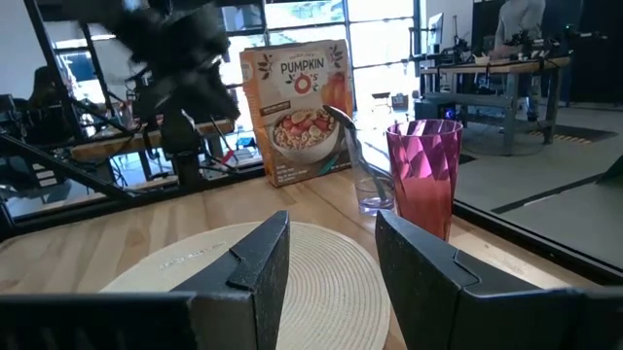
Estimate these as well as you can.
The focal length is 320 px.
From where the camera is, is point (603, 26) the more distant one compared to point (147, 162)? Return a boolean.
Answer:
true
From where the camera is, is point (461, 70) the more distant one compared to point (108, 136)? Return a boolean.
Answer:
true
From where the camera is, is point (600, 176) the more distant one compared to point (604, 74)? Return a boolean.
Answer:
false
the depth at point (393, 79) (feet)? Digits only.
Answer:
16.5
Between point (108, 136) and point (393, 79), what's the distance (feet)? Digits only.
Answer:
13.9
how far apart point (603, 26) and point (147, 162)
I need it in feet. Digits only.
Answer:
15.7
need distance point (600, 176) to point (461, 70)
I need it in feet. Digits only.
Answer:
4.7
